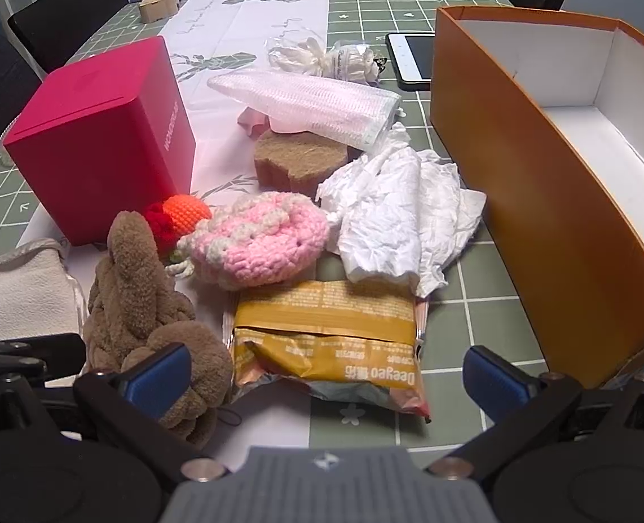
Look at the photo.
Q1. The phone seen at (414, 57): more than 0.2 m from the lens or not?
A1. Yes

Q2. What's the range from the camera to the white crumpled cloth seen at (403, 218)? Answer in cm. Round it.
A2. Around 25 cm

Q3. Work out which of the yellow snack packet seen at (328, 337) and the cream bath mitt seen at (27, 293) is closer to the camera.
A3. The yellow snack packet

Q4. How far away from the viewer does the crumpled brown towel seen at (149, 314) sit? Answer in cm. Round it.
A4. Around 20 cm

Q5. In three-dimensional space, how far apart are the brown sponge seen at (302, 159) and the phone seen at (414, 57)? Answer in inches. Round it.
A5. Around 10 in

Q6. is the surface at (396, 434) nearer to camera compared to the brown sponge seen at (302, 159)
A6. Yes

